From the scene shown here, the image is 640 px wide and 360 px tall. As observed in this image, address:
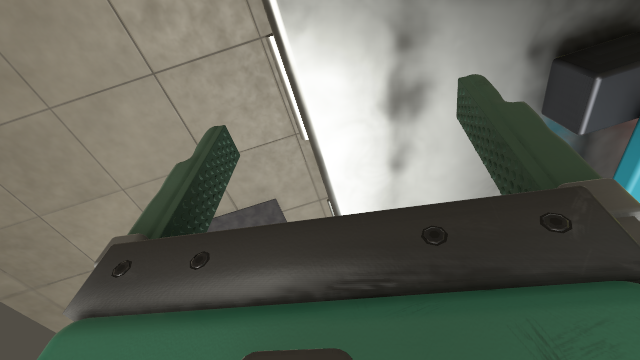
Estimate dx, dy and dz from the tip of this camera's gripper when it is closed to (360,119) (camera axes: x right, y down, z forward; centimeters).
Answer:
(3.3, -3.2, 15.9)

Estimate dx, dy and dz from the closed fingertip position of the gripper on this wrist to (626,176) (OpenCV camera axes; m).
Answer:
(0.304, 0.026, 0.160)

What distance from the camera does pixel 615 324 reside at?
0.132 feet

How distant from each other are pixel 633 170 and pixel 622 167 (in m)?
0.011

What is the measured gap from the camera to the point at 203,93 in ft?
3.754

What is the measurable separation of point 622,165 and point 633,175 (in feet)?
0.043

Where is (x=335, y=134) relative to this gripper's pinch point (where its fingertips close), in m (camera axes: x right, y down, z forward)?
(0.008, -0.018, 0.165)

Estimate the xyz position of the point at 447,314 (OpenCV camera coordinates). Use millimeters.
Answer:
(19, 20, 46)

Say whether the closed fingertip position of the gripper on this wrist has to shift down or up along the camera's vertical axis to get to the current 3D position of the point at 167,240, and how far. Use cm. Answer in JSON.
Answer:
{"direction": "down", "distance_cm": 4.4}

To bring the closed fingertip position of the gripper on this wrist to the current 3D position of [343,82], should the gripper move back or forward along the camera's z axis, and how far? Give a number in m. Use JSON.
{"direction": "forward", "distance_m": 0.133}

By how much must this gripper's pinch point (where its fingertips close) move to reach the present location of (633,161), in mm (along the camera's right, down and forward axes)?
(299, 11, 148)

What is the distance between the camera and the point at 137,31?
3.260 ft

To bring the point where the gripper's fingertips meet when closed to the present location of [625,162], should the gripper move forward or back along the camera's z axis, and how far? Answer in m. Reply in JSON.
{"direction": "forward", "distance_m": 0.157}

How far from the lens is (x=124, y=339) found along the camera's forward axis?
2.23 inches

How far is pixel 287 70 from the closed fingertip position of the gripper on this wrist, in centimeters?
14.7

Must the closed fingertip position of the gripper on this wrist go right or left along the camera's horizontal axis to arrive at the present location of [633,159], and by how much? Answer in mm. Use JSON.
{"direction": "right", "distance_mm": 298}

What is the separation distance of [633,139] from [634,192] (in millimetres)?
62

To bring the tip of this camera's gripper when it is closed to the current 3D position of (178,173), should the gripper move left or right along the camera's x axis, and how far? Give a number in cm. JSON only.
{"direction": "left", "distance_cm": 6.7}

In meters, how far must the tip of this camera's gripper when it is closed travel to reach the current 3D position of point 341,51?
0.143

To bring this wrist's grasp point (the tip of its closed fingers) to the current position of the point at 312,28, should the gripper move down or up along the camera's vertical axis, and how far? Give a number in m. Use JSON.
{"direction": "up", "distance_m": 0.096}
